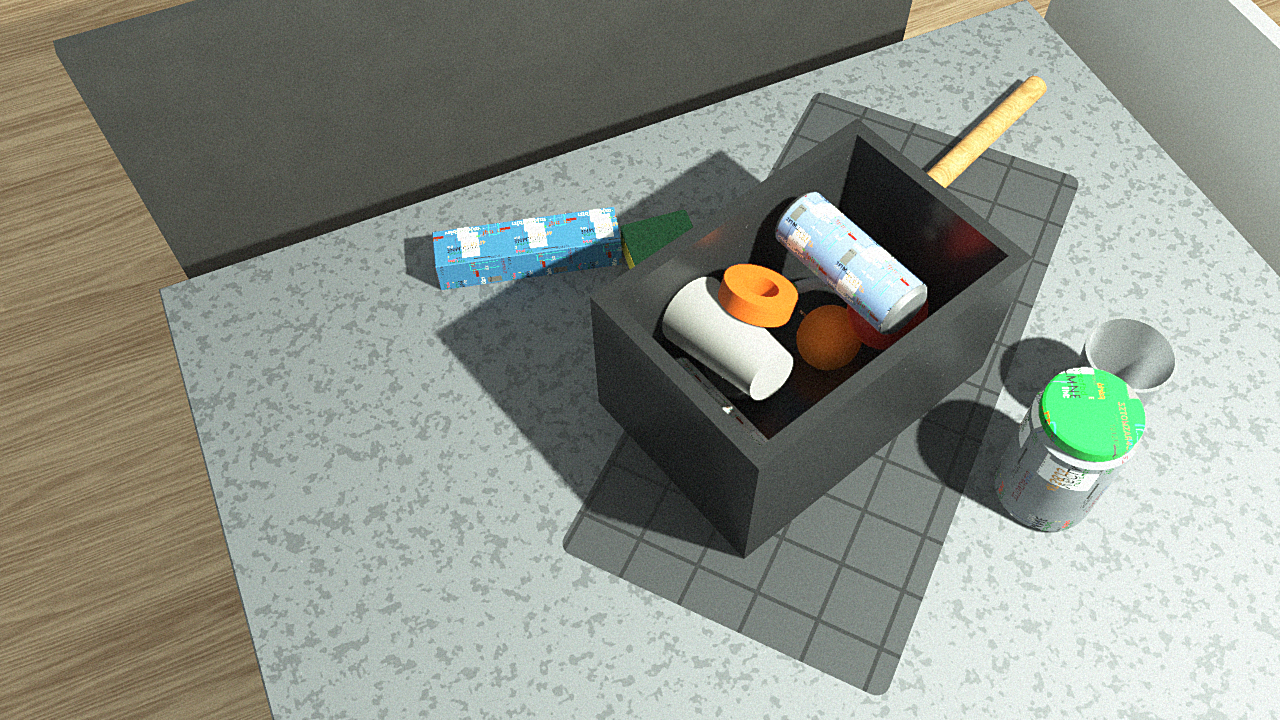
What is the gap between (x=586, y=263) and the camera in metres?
1.130

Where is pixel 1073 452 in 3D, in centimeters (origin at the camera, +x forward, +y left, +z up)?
(87.5, -33.1, -7.1)

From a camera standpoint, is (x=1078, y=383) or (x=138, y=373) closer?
(x=1078, y=383)

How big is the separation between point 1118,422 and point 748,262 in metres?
0.339

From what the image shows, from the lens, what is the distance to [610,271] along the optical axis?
1.138 metres

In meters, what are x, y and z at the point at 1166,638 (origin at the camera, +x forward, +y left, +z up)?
(0.935, -0.430, -0.227)

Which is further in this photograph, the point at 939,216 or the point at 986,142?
the point at 986,142

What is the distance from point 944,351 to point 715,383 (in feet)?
0.662

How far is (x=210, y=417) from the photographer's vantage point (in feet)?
3.462

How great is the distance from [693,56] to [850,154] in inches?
21.13

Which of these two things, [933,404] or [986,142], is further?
[986,142]

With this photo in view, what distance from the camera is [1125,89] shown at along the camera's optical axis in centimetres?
131.2

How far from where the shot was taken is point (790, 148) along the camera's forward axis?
122.1cm

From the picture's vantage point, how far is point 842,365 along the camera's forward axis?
1046mm

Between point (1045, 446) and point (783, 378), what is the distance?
213mm

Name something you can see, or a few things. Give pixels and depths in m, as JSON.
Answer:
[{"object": "box", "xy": [527, 248], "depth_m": 1.105}]

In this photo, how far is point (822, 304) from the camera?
3.641 feet

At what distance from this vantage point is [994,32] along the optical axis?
4.299 feet
